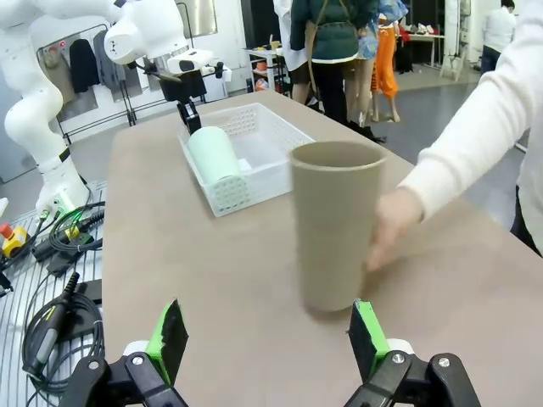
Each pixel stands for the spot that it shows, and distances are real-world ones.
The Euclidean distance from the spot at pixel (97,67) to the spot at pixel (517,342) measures 426.6 centimeters.
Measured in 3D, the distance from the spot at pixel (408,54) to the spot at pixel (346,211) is 537.3 centimeters.
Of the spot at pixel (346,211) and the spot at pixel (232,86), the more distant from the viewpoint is the spot at pixel (232,86).
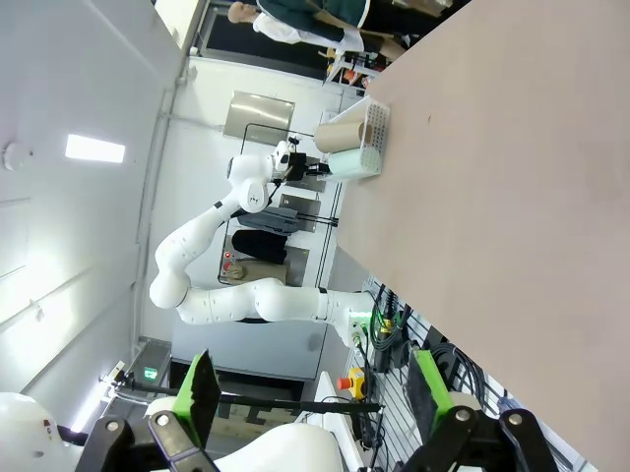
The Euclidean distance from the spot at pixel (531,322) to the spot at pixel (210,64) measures 458.4 centimeters.
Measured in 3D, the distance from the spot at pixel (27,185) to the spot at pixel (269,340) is 327.0 centimeters.
